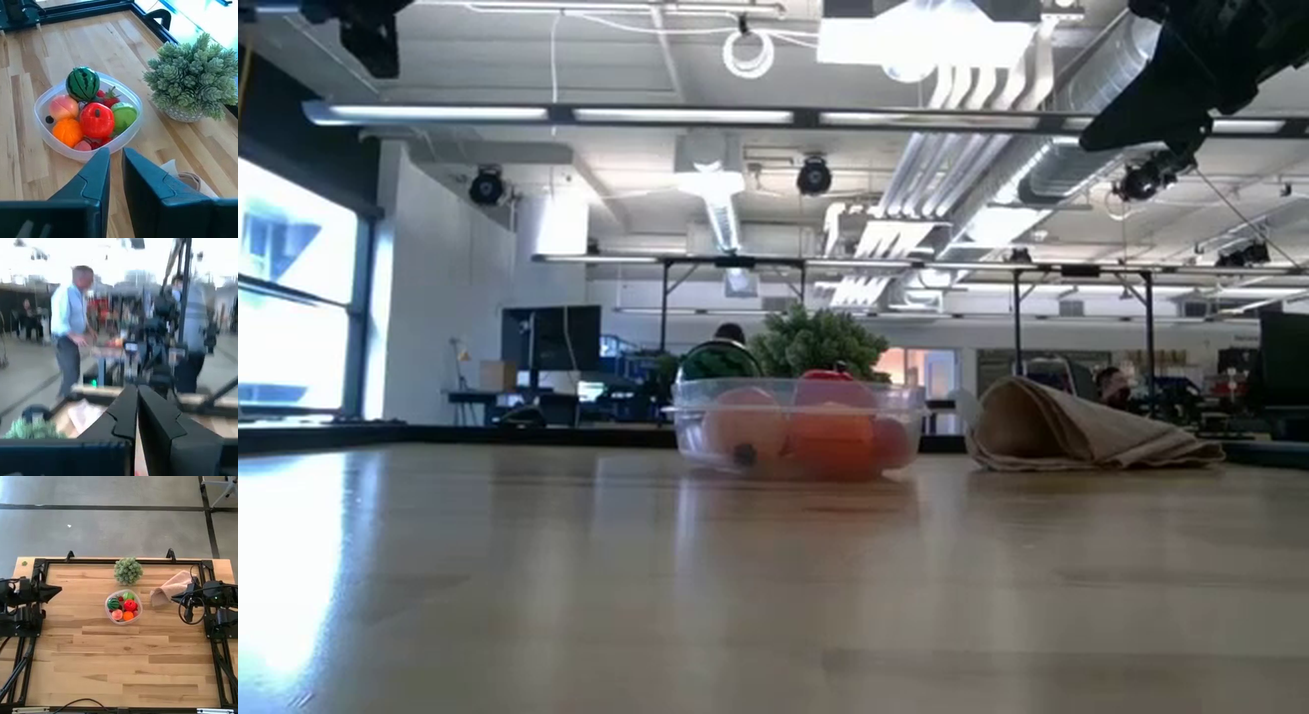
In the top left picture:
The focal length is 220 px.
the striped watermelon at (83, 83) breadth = 6.5 cm
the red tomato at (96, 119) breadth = 6.1 cm
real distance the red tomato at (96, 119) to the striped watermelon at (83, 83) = 7.6 cm
